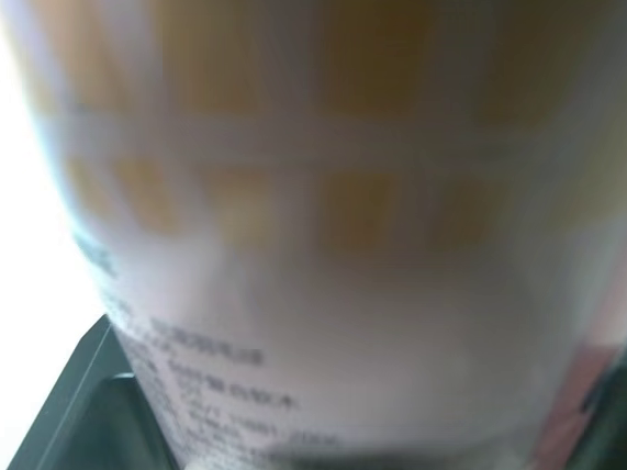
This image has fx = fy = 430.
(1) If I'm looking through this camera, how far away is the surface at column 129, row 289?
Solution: approximately 6.0 centimeters
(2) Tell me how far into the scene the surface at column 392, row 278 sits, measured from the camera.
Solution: approximately 4.9 centimeters
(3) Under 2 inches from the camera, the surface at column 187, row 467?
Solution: no
